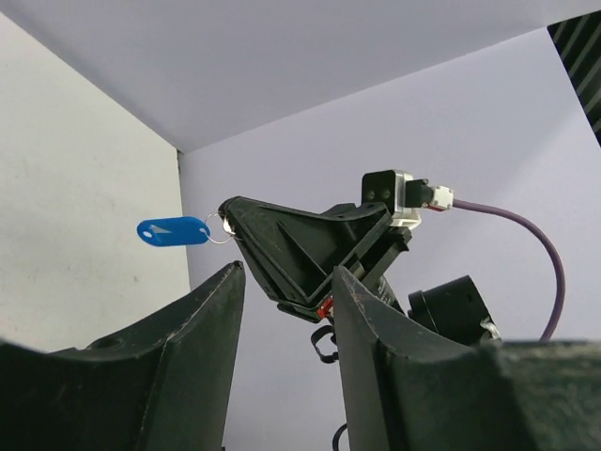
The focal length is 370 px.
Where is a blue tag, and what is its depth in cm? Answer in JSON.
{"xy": [184, 230], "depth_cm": 21.3}
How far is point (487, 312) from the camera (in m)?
0.270
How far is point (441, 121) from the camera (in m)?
0.855
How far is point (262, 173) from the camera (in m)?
0.951
